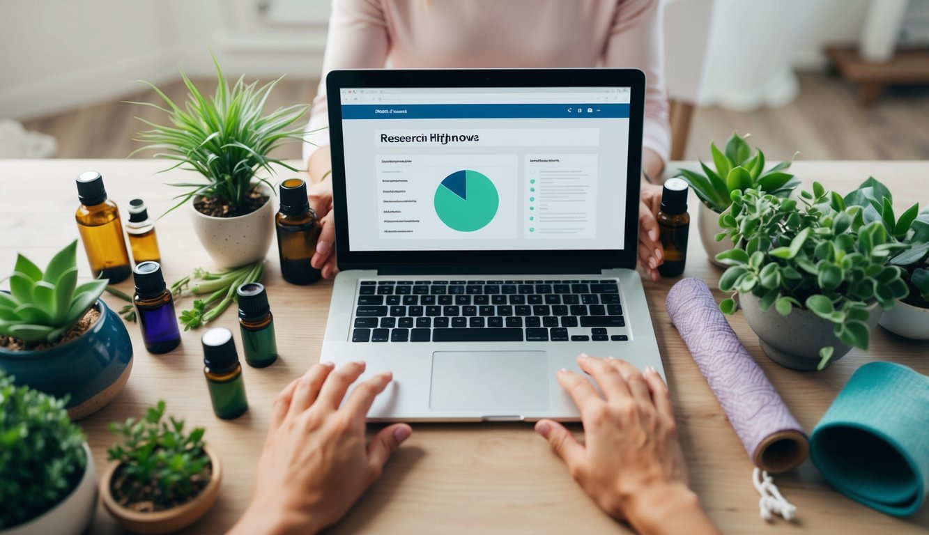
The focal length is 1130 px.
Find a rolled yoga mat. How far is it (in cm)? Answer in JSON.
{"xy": [736, 379], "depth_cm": 103.9}
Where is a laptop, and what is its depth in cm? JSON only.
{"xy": [486, 236], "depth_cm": 118.8}
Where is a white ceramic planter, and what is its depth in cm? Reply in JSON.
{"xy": [236, 234], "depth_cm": 120.9}
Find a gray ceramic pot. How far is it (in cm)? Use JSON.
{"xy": [796, 334], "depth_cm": 106.0}
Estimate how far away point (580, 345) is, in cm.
110.9
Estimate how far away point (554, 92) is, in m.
1.143
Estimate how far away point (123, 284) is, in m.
1.228
